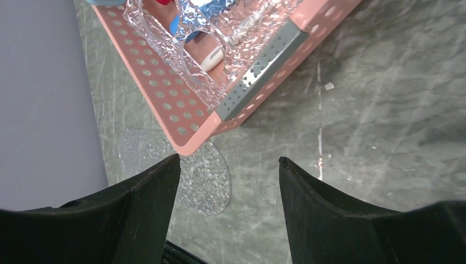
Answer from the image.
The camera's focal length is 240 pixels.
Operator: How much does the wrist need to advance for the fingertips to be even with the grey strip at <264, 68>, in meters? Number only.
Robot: 0.038
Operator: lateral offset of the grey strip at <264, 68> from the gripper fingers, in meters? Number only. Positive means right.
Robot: 0.022
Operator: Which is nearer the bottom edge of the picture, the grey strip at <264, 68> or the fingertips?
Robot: the fingertips
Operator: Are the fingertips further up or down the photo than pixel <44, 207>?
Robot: up
